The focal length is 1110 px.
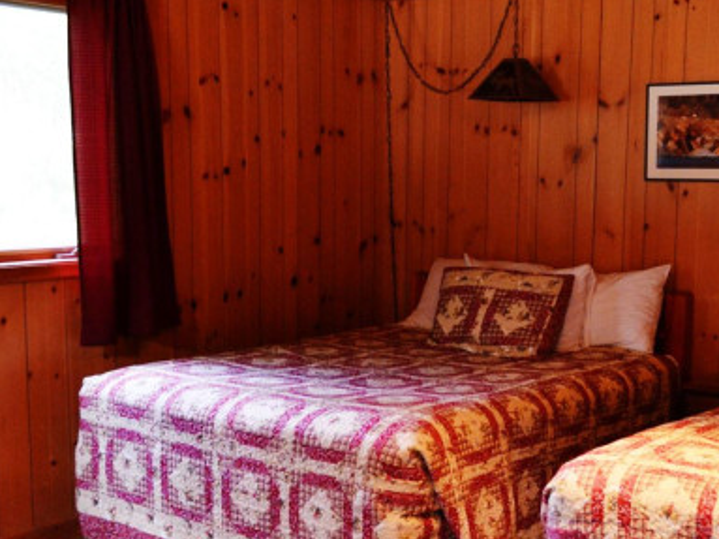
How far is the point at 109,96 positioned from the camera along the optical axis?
13.4 feet

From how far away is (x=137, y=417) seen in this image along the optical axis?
3.62 meters

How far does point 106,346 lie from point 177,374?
578 mm

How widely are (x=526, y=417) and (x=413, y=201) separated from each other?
2.12 m

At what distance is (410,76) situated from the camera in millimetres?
5256

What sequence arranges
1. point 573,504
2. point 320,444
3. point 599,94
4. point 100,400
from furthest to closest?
1. point 599,94
2. point 100,400
3. point 320,444
4. point 573,504

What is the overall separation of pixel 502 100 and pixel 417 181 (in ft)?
2.66

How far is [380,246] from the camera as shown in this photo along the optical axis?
17.7ft

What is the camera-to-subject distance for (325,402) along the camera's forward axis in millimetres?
3335

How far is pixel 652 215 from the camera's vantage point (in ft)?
14.7

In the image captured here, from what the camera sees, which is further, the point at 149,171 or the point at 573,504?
the point at 149,171

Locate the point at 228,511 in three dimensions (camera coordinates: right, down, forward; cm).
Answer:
(-40, 74, 339)

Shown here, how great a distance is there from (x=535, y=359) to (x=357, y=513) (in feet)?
4.12

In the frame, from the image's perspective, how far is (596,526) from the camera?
2.60 meters

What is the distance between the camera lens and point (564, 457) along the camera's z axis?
350 cm

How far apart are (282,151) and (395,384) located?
1610mm

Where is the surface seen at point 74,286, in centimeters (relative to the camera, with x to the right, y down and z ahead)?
(-103, 7, 410)

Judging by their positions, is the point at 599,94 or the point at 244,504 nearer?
the point at 244,504

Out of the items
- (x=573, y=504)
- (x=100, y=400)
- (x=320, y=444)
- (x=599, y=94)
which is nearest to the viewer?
(x=573, y=504)

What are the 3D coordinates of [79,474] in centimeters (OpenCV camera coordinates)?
(-96, 71, 385)

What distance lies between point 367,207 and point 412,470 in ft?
8.24

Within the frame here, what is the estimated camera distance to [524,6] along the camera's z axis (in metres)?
4.82
